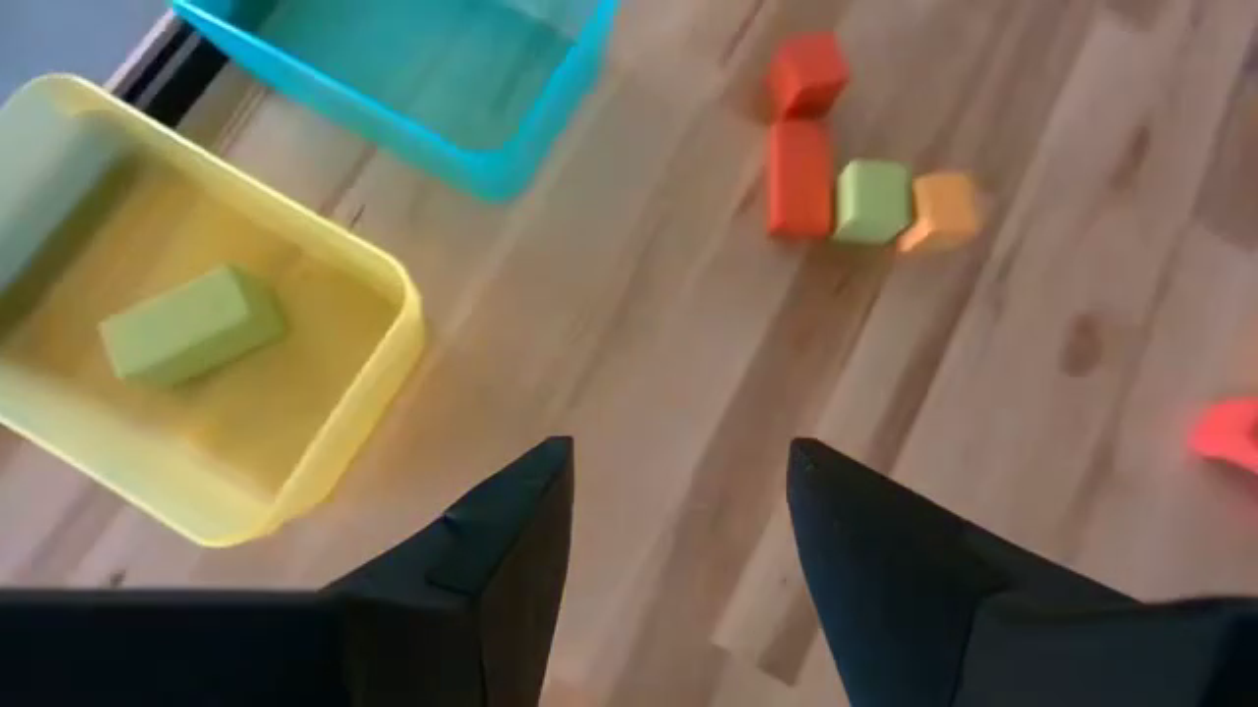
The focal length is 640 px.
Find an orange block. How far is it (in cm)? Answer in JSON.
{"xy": [800, 160], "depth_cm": 32.9}
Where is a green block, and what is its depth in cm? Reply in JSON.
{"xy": [185, 332], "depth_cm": 27.6}
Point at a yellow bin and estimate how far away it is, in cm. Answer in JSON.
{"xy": [225, 450], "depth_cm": 29.5}
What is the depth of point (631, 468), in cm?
30.0
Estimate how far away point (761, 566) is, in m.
0.295
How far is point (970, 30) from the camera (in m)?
0.369
